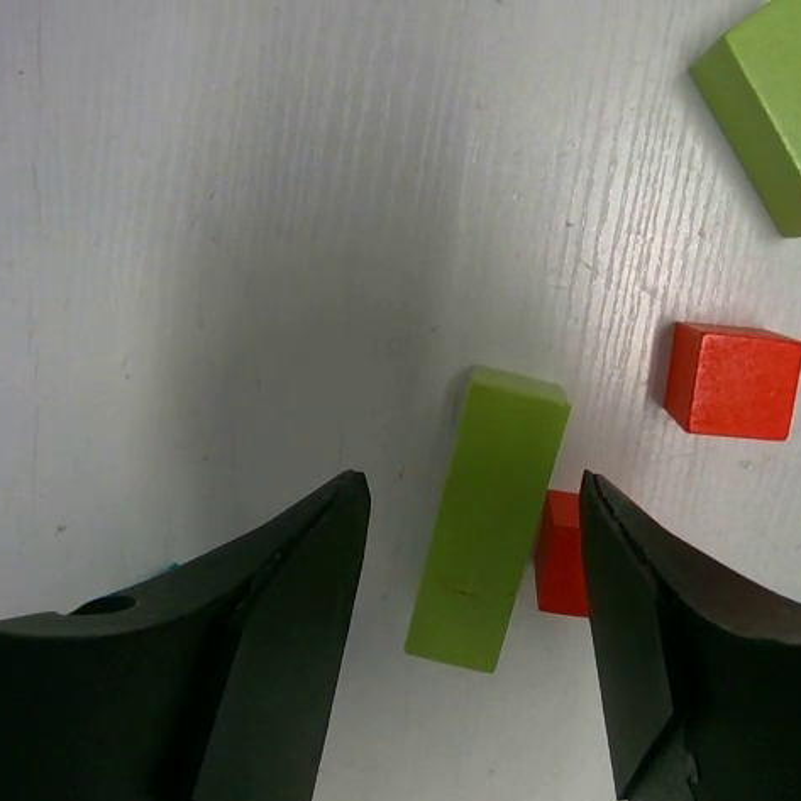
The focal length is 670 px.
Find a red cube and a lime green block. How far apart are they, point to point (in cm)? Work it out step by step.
Red cube: pixel (734, 376), depth: about 15.6 cm
Lime green block: pixel (795, 93), depth: about 14.1 cm
Gap across the image: about 6.0 cm
Depth gap = 15.6 - 14.1 = 1.5 cm
Distance = sqrt(gap across the image^2 + depth gap^2) = sqrt(6.0^2 + 1.5^2) = 6.2 cm
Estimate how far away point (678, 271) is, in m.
0.174
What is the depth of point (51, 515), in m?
0.190
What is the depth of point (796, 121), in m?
0.142
